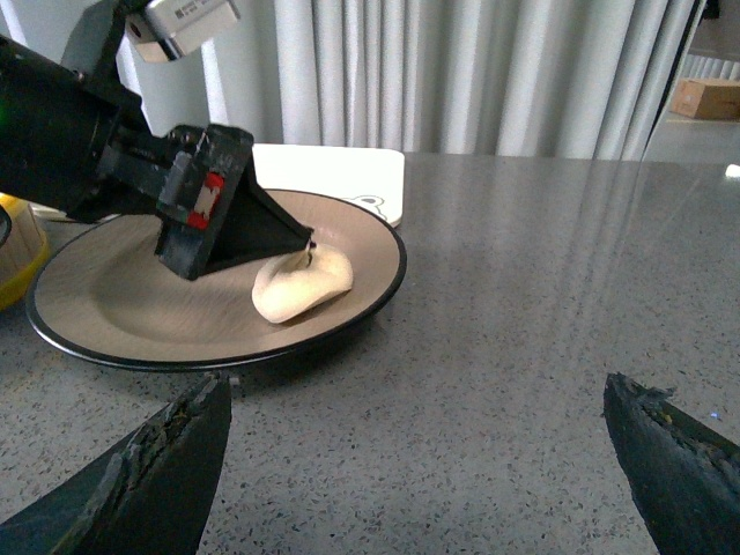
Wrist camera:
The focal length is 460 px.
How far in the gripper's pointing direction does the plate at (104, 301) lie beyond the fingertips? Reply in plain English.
Still 0.152 metres.
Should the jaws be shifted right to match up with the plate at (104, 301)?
Nope
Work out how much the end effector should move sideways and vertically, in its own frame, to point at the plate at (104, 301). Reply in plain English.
Shift 0.165 metres to the left and 0.074 metres down.
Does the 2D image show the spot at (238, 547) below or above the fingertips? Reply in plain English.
In the 2D image, the spot at (238, 547) is below the fingertips.
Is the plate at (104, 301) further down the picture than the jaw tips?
Nope.
